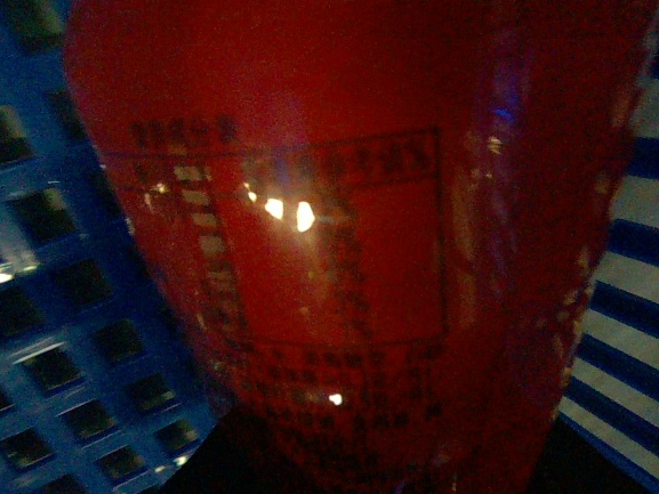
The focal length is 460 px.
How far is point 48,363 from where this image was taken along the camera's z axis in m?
0.099

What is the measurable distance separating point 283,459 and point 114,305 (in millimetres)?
55

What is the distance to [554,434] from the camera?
0.230 feet

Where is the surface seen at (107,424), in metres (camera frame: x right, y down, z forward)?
(-0.053, 0.043, 0.109)

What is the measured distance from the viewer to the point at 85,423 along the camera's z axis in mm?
107

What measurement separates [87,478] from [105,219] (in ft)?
0.222

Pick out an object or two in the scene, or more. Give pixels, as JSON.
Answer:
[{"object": "drink", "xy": [352, 229]}]

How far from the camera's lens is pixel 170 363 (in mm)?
108

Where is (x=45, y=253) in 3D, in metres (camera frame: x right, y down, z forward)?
(-0.056, 0.001, 0.091)

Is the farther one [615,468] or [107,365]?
[107,365]

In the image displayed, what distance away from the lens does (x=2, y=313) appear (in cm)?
9.2

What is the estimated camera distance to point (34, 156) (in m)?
0.084

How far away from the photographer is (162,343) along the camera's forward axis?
0.106m

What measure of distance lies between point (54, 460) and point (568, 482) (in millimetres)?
110

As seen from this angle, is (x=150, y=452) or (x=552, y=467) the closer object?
(x=552, y=467)

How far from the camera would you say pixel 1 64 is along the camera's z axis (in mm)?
78

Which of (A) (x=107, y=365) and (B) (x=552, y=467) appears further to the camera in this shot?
(A) (x=107, y=365)
